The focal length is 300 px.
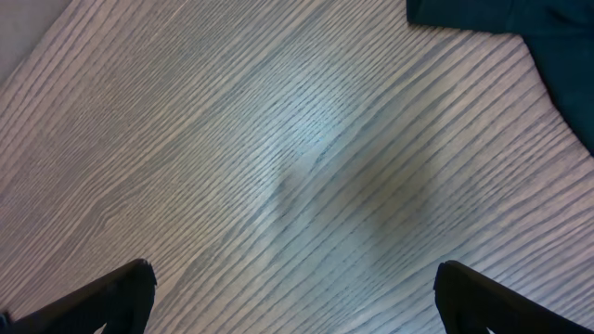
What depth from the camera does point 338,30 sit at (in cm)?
23.9

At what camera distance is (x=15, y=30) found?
26.8 centimetres

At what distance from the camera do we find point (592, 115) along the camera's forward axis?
0.683 feet

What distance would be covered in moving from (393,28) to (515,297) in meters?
0.216

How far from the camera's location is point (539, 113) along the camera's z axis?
8.59 inches

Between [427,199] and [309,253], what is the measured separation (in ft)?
0.343

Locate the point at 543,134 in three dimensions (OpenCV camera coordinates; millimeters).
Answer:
(183, -23, 219)

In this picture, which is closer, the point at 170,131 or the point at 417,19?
the point at 417,19

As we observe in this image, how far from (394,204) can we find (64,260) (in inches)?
12.55

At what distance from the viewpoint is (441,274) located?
9.2 centimetres

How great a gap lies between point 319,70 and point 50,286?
336 mm

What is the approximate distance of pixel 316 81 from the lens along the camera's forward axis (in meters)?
0.244

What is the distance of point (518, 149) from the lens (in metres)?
0.222

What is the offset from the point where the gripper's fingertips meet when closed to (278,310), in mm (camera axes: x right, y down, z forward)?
(-13, 90, 165)

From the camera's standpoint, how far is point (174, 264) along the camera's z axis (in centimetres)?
27.5

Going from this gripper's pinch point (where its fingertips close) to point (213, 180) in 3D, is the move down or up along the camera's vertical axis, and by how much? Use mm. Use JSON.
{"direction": "up", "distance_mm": 22}

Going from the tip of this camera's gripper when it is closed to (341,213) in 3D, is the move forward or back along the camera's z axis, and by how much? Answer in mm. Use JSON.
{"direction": "forward", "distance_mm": 151}

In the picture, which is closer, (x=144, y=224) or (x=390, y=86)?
(x=390, y=86)

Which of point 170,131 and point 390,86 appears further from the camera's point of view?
point 170,131

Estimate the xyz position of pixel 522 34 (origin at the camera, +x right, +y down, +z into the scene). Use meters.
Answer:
(0.166, -0.095, 0.216)

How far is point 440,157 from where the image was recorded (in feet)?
0.758

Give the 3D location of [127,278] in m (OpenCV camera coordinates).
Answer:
(-0.045, 0.031, 0.081)

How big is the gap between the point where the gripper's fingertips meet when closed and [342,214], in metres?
0.156

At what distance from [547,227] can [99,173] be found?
1.244 ft

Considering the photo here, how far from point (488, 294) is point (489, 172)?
0.618 feet
